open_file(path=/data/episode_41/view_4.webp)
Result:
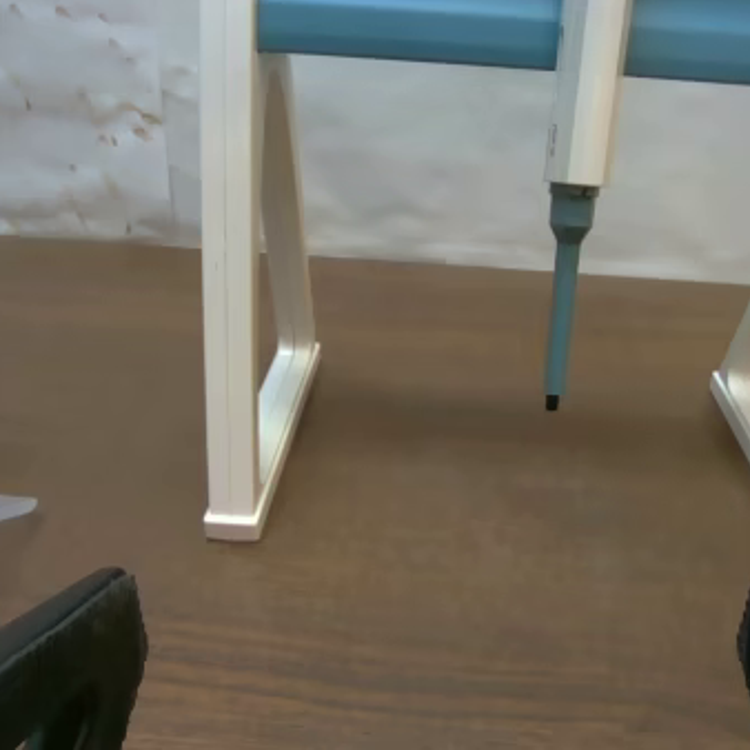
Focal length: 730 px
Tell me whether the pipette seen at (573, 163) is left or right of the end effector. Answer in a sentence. Horizontally, the pipette seen at (573, 163) is offset from the gripper to the right.
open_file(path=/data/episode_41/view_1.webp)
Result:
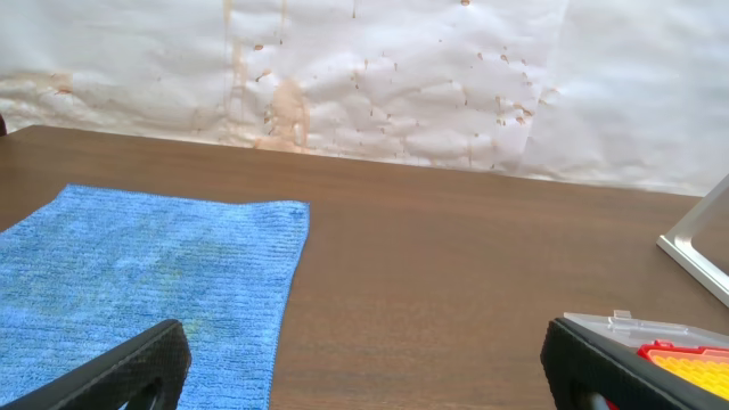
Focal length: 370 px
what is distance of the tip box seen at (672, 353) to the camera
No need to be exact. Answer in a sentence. From the lens, the tip box seen at (672, 353) is about 248 mm away.
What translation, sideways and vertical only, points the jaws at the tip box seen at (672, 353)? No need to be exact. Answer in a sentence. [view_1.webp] The gripper is lined up with the tip box seen at (672, 353) once it moves 207 mm right and 126 mm down.
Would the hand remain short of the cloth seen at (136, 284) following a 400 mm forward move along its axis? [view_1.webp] no
